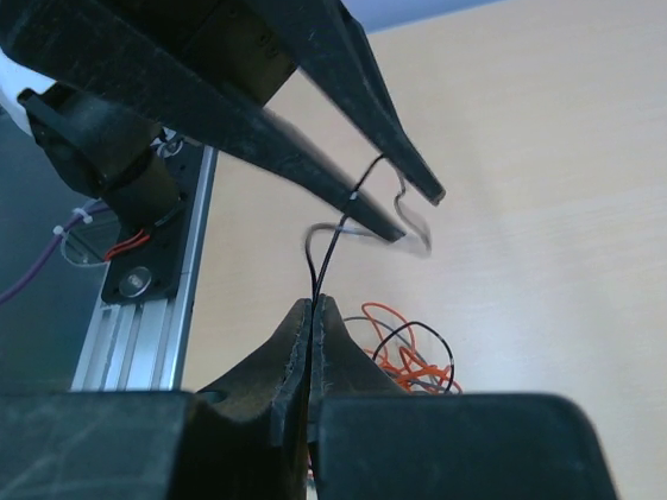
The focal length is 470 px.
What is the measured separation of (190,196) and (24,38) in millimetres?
349

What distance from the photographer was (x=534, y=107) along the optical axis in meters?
0.41

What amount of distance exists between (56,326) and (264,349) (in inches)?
15.21

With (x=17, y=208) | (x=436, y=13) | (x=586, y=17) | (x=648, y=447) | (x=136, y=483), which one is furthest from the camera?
(x=436, y=13)

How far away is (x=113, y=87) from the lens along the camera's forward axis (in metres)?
0.12

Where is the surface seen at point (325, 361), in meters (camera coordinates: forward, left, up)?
(0.091, 0.002, -0.022)

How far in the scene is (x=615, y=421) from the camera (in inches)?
10.23

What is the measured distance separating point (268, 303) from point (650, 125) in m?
0.34

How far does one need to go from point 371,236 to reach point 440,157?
3.89 inches

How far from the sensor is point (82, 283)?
0.43 metres

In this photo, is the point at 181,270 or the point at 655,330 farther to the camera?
the point at 181,270

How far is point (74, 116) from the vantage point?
1.081 feet

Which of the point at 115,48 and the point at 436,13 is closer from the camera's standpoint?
the point at 115,48

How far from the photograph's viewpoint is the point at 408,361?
310mm

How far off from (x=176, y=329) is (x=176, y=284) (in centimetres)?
4.1

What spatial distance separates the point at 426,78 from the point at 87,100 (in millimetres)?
314

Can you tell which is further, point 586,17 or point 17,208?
point 17,208

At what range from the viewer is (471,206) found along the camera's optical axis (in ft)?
1.21

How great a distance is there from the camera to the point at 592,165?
36.3 centimetres

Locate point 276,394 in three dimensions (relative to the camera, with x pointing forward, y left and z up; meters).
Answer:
(0.074, 0.009, -0.023)

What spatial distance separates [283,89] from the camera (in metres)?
0.53

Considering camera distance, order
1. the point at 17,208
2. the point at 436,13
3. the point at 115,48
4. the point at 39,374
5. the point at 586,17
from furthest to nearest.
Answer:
1. the point at 436,13
2. the point at 17,208
3. the point at 586,17
4. the point at 39,374
5. the point at 115,48

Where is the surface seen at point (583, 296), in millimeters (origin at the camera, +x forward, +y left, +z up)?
(305, -163, -30)
